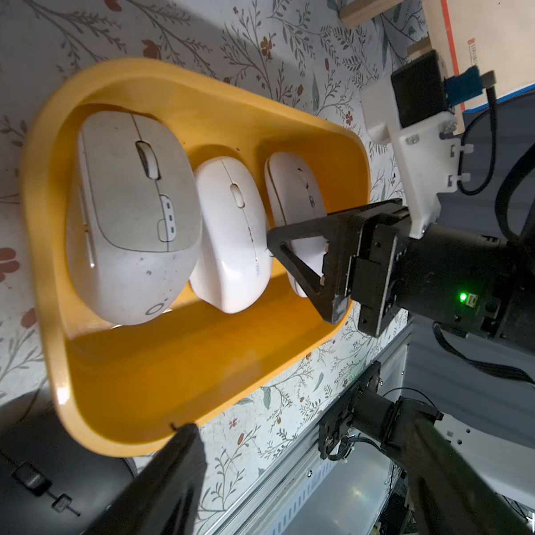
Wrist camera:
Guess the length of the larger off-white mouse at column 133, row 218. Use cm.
The object referred to as the larger off-white mouse at column 133, row 218 is roughly 10.0 cm long.
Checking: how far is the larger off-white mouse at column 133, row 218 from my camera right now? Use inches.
Looking through the camera, the larger off-white mouse at column 133, row 218 is about 5.3 in away.
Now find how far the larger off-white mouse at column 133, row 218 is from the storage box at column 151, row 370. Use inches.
Between the storage box at column 151, row 370 and the larger off-white mouse at column 133, row 218, the distance is 3.5 in.
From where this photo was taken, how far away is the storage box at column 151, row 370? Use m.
In camera coordinates, the storage box at column 151, row 370 has a depth of 0.177 m.
